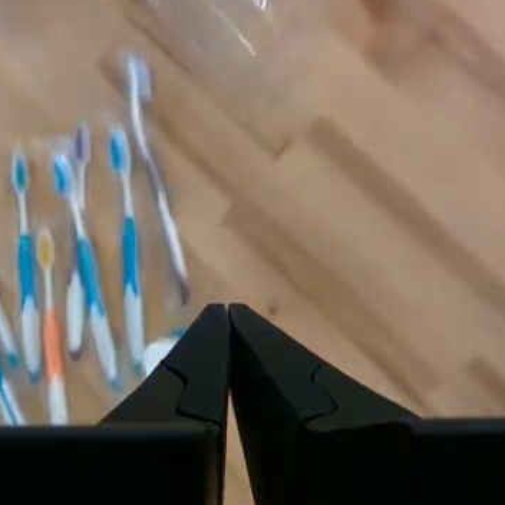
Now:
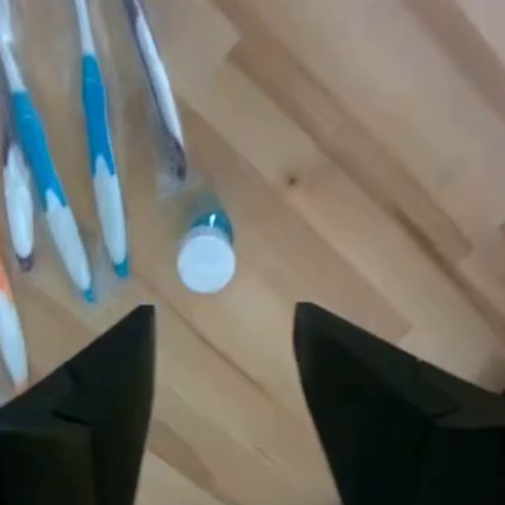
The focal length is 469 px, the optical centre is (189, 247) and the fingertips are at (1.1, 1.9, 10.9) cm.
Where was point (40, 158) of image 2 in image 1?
[89, 282]
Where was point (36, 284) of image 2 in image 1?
[80, 371]
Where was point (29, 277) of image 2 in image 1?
[76, 366]
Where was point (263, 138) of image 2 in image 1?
[248, 277]
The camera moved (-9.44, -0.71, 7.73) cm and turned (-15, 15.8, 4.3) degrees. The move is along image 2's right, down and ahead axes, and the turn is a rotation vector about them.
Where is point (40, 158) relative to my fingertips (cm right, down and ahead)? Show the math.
In image 1: (89, 282)
Lens distortion: small
With the camera's turn undone = (89, 282) rotated by (15, -15.8, -4.3) degrees = (-63, 168)
Disparity in x = -63 - 40 = -103 px
Pixels from centre = -63 - 189 = -252 px
Depth = (focal length * move right - pixels from centre * move ahead) / disparity = (469 * (-9.44) - (-252) * 7.73) / (-103) = (-4427.36 - (-1947.96)) / (-103) = -2479.4 / (-103) = 24.1 cm
Right of the camera = (x - centre x) * depth / focal length = (40 - 189) * 24.1 / 469 = -7.7 cm
Down from the camera = (y - centre y) * depth / focal length = (158 - 247) * 24.1 / 469 = -4.6 cm
From the fingertips = (right, down, depth) - fingertips = (-7.7, -4.6, 24.1) - (1.1, 1.9, 10.9) = (-8.8, -6.5, 13.2) cm
Would closing now pinch that exact spot? no
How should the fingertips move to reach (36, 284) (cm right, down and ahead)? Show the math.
In image 1: (80, 371)
Lens distortion: small
With the camera's turn undone = (80, 371) rotated by (15, -15.8, -4.3) degrees = (-57, 264)
Disparity in x = -57 - 36 = -93 px
Pixels from centre = -57 - 189 = -246 px
Depth = (focal length * move right - pixels from centre * move ahead) / disparity = (469 * (-9.44) - (-246) * 7.73) / (-93) = (-4427.36 - (-1901.58)) / (-93) = -2525.78 / (-93) = 27.2 cm
Right of the camera = (x - centre x) * depth / focal length = (36 - 189) * 27.2 / 469 = -8.9 cm
Down from the camera = (y - centre y) * depth / focal length = (284 - 247) * 27.2 / 469 = 2.1 cm
From the fingertips = (right, down, depth) - fingertips = (-8.9, 2.1, 27.2) - (1.1, 1.9, 10.9) = (-10.0, 0.2, 16.3) cm
Would closing now pinch that exact spot? no
